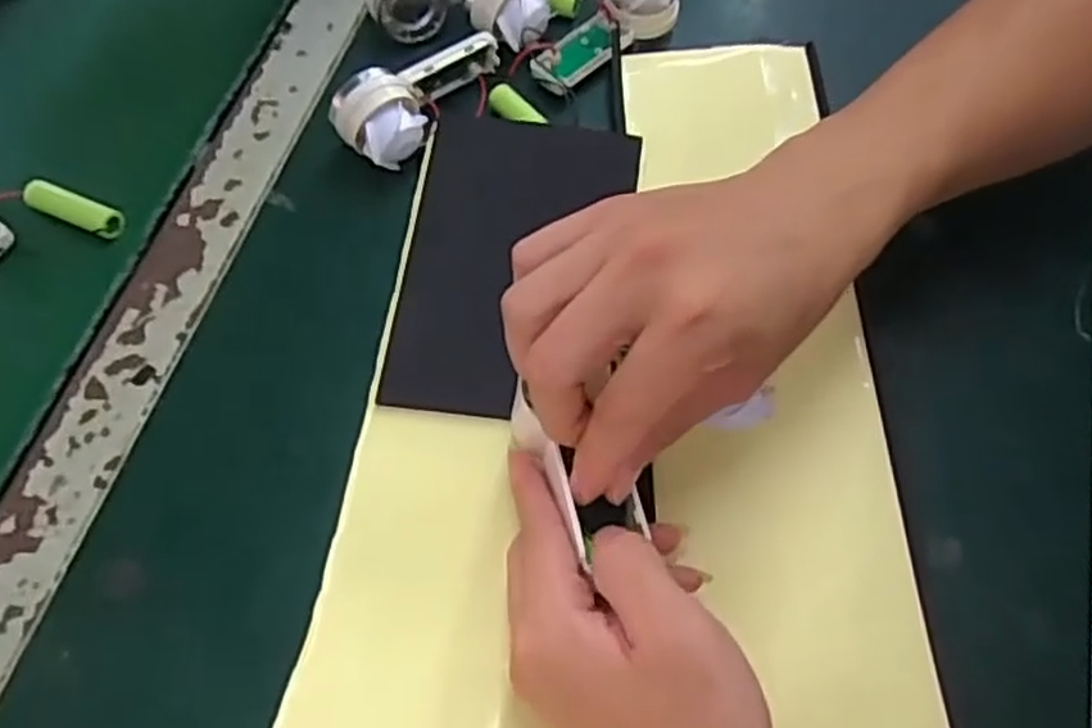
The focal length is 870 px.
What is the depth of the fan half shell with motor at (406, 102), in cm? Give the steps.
Opposite edges: (484, 32), (364, 158)
Physical size ≈ 8.7 cm
Size in pixels = √((484 − 364)² + (158 − 32)²) = 174 px
Depth = focal length × physical size ÷ size in pixels = 870 × 8.7 ÷ 174 = 43.5 cm
